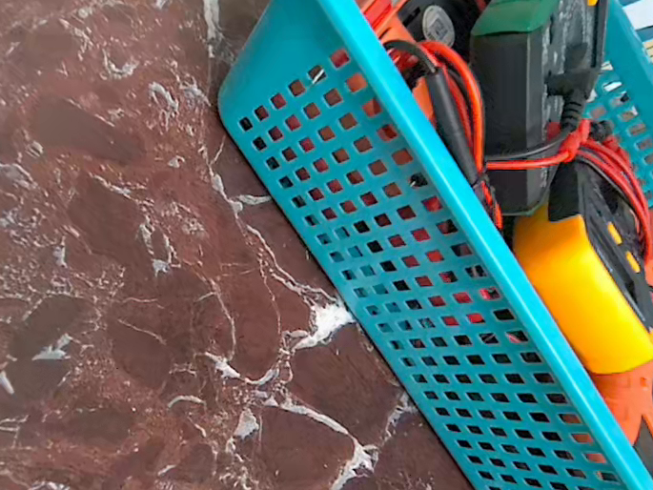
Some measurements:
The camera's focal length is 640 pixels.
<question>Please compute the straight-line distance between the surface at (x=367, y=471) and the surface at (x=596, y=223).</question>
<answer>0.150 m.</answer>
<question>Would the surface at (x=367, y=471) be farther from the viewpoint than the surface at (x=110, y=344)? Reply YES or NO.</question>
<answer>YES.</answer>
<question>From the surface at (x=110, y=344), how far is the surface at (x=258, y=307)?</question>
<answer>0.082 m.</answer>
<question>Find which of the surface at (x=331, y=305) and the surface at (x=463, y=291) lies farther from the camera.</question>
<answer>The surface at (x=331, y=305).</answer>
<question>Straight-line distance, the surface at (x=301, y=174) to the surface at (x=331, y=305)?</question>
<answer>0.074 m.</answer>
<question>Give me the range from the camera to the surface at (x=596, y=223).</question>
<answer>0.324 m.</answer>
